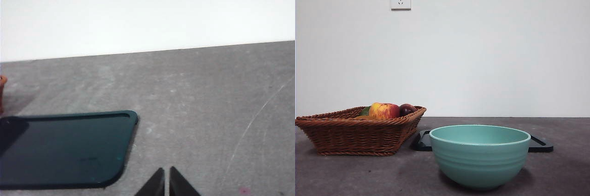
(1) What's the sideways correction so the jaws line up with the plate at (x=61, y=148)?
A. left: 15.3 cm
B. right: 15.3 cm
Solution: A
(2) Along the gripper's pointing direction, how far is the fingertip plane from the plate at (x=61, y=148)?
A. 13.0 cm
B. 19.3 cm
Solution: B
